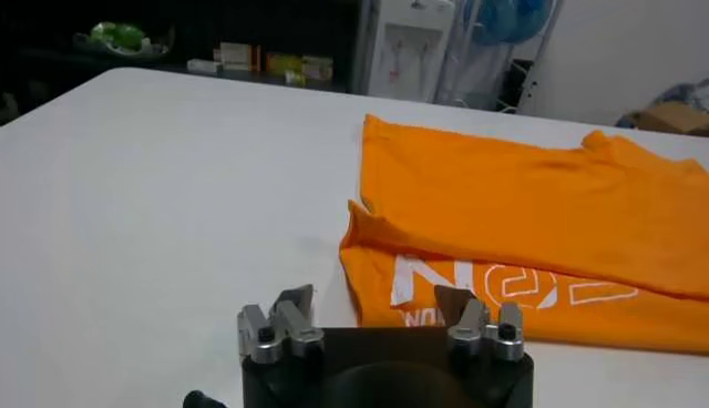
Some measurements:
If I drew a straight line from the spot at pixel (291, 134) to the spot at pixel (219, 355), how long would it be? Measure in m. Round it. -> 0.29 m.
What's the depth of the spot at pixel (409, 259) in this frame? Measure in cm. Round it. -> 28 cm.
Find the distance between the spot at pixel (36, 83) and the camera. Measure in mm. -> 1607 mm.
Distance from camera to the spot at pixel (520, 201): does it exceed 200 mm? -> Yes.
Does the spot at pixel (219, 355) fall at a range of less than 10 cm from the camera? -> No.
